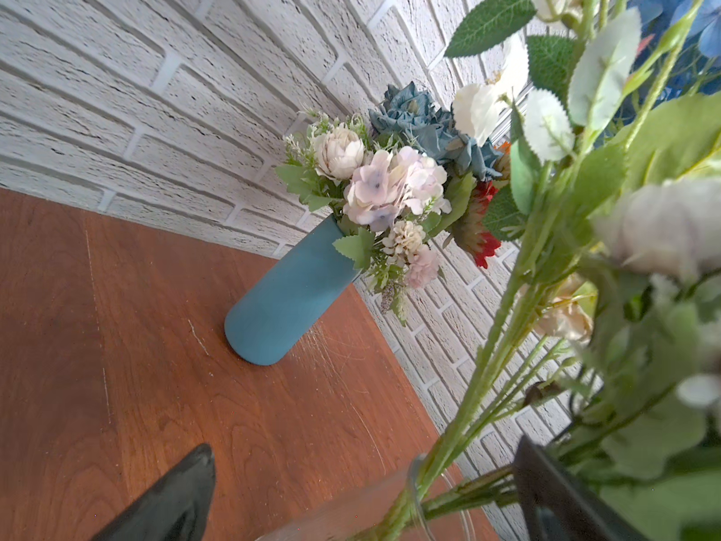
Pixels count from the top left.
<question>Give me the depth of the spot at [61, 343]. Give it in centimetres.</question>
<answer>about 28.2 centimetres</answer>
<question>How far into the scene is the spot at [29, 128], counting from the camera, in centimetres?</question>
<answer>about 33.8 centimetres</answer>
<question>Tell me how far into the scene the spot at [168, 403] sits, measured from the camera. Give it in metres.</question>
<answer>about 0.314 metres</answer>
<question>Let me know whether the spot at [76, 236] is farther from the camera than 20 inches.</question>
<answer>nope</answer>
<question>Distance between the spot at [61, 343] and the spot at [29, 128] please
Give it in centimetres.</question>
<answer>about 22.7 centimetres</answer>
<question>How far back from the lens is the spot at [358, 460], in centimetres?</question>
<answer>about 45.0 centimetres</answer>
